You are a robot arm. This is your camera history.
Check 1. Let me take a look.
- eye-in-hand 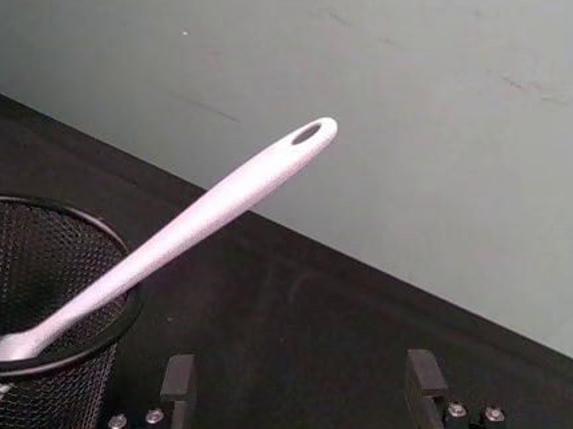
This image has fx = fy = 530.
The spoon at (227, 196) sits 6.9 inches from the camera.
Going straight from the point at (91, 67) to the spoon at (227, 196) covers 27.8 inches.
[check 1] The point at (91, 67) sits 30.8 inches from the camera.
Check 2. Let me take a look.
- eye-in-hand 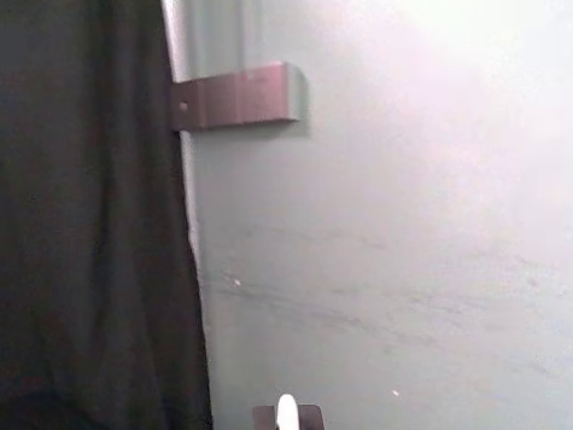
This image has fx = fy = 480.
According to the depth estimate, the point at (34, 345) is 33.2 inches from the camera.
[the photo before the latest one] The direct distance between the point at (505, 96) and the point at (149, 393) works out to 21.8 inches.
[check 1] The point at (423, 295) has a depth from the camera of 16.6 inches.
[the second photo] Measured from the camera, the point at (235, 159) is 34.8 inches away.
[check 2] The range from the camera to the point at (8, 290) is 31.6 inches.
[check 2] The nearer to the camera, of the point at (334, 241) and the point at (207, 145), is the point at (334, 241).
